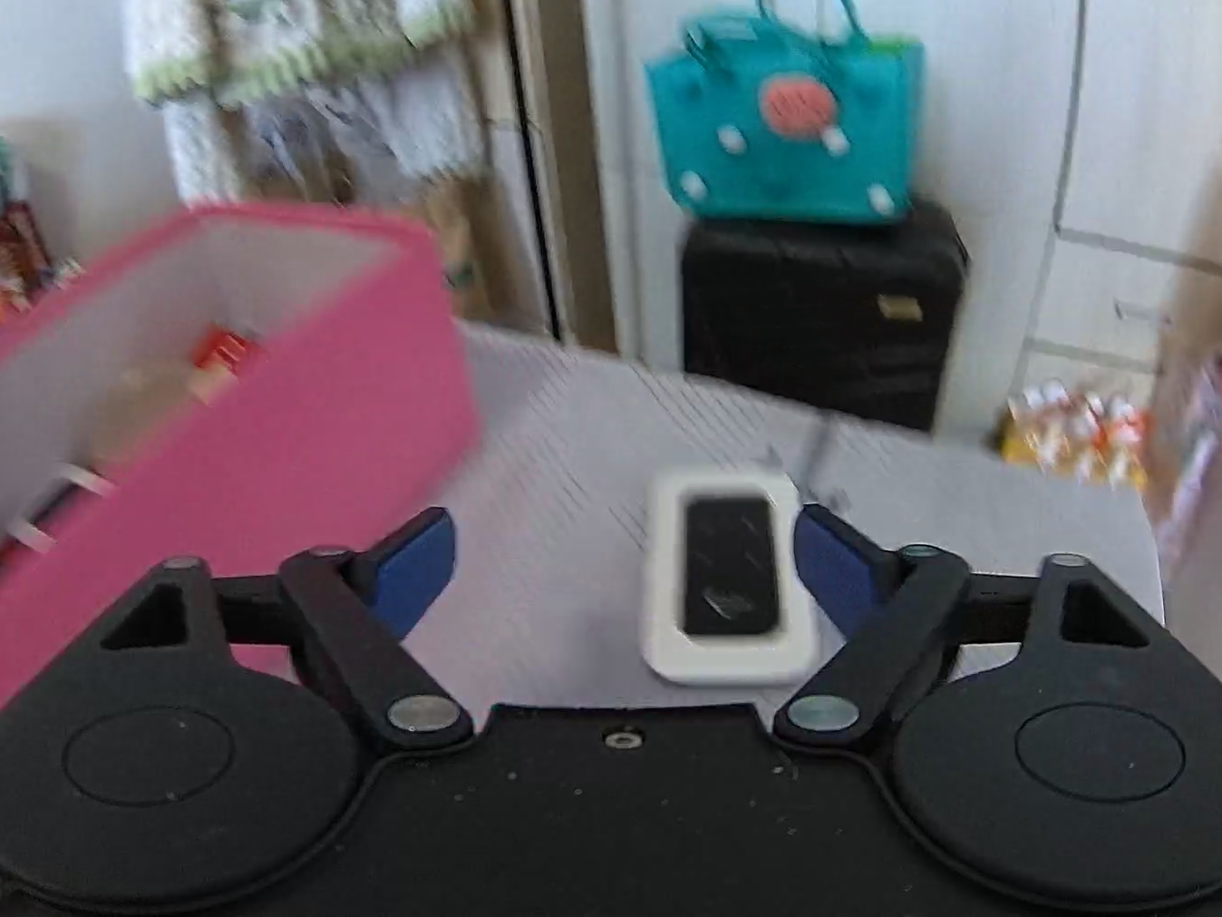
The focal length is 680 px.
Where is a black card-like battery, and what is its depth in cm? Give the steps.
Position in the image: (732, 587)
Endpoints: (684, 566), (775, 566)
Span in pixels = 775 - 684 = 91 px
Real span ≈ 3.3 cm
Depth = focal length × real span / span in pixels = 680 × 3.3 / 91 = 24.7 cm
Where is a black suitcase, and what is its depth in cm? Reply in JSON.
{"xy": [833, 317], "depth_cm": 77.8}
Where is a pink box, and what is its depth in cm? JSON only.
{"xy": [349, 415], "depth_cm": 23.1}
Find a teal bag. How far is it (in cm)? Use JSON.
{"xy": [777, 124], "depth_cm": 70.3}
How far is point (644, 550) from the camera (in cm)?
25.5
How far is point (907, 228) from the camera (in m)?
0.766
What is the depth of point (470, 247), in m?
1.252
